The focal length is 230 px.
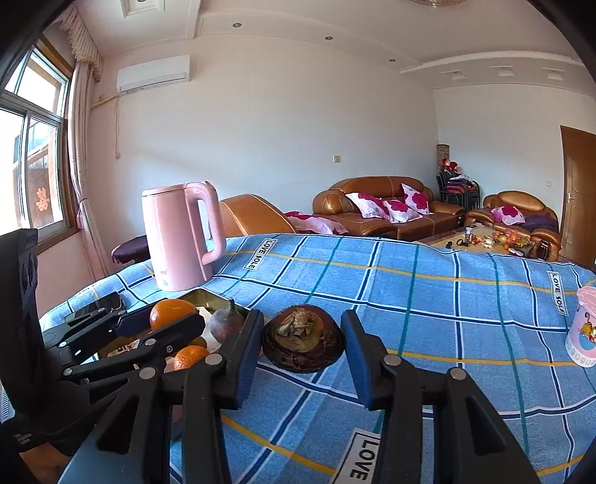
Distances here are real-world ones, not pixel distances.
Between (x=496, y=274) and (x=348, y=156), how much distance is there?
9.181ft

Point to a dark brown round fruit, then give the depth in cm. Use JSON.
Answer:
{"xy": [303, 341], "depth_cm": 10.0}

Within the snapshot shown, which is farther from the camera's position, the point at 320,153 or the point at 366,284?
the point at 320,153

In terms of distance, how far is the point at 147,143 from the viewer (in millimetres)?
1687

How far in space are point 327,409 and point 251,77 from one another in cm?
280.6

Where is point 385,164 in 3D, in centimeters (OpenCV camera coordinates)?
(124.6, -134.4, 300.5)

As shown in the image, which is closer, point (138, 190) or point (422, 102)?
point (138, 190)

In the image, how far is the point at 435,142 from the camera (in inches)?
134.19

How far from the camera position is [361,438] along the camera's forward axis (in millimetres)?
142

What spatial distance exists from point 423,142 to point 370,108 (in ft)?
4.335

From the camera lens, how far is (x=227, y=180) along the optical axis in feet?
7.188

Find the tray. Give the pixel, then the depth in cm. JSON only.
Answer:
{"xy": [203, 296], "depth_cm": 33.8}

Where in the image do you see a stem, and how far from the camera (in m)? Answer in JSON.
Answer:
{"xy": [232, 305], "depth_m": 0.270}

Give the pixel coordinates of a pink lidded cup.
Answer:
(583, 330)

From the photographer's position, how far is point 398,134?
2.987 metres

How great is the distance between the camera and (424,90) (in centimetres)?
300.3

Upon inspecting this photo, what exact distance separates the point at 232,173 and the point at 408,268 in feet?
7.297

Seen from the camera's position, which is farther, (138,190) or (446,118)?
(446,118)

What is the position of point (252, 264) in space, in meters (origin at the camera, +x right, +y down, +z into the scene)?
(-0.100, 0.018, 0.470)

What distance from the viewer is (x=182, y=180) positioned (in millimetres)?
1979

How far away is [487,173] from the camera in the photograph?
2.735 m
